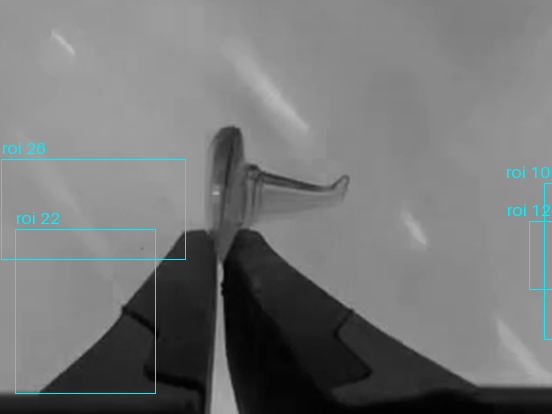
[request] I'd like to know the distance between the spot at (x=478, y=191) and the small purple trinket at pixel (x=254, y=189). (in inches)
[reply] They're about 2.3 inches apart.
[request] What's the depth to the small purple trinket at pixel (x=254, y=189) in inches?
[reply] About 6.9 inches from the camera.
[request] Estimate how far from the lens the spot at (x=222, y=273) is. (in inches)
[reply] It's 3.7 inches away.
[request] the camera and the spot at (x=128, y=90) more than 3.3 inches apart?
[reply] yes
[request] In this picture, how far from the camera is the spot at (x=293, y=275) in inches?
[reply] Looks like 3.5 inches.
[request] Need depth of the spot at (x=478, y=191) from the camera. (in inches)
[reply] It's about 6.9 inches away.
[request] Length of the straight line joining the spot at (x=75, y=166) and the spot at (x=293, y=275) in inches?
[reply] 4.2 inches
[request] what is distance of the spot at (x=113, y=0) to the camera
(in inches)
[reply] That's 6.9 inches.
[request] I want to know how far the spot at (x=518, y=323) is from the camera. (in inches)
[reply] That's 6.9 inches.
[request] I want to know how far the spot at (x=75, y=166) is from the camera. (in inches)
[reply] Somewhere near 6.9 inches.
